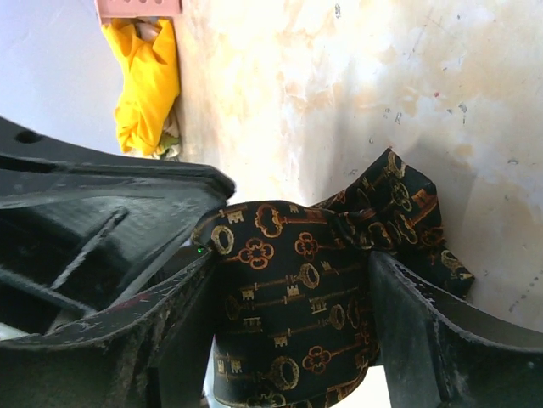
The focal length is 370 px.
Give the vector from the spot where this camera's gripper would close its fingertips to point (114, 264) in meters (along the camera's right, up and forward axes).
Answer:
(-0.074, -0.003, 0.006)

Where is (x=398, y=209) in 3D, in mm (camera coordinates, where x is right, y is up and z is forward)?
(43, -2, 122)

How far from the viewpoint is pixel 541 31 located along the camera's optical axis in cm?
8.0

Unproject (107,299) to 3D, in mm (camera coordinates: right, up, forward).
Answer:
(-67, -39, 157)

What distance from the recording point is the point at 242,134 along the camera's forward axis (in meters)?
0.302

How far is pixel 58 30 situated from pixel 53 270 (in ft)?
1.841

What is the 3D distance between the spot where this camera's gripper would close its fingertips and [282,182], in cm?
10.0

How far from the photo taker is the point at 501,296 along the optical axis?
0.333 feet

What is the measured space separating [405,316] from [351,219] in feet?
0.157

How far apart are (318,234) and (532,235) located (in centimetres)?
6.6

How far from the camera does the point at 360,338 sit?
0.127 m

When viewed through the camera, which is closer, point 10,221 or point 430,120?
point 430,120

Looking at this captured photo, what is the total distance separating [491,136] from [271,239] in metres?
0.075

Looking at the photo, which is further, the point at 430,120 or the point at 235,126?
the point at 235,126

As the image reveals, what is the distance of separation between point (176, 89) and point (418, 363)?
1.606 ft

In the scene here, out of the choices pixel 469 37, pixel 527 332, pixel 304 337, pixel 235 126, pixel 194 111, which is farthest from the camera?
pixel 194 111

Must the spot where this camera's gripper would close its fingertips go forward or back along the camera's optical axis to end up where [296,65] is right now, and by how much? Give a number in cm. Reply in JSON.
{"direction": "forward", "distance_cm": 4.6}

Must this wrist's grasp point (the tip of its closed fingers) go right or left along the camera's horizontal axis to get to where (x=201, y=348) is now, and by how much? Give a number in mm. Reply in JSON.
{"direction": "left", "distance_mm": 32}

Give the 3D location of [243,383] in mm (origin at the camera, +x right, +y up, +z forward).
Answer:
(-9, -60, 122)

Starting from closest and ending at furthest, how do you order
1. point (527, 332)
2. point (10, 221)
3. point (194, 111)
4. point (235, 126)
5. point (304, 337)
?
1. point (527, 332)
2. point (304, 337)
3. point (10, 221)
4. point (235, 126)
5. point (194, 111)

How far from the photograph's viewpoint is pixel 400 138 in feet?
0.430

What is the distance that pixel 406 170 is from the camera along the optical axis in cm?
11.7

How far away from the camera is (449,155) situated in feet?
0.366

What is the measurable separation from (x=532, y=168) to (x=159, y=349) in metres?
0.100

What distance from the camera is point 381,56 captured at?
5.22 inches

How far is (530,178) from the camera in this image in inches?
3.47
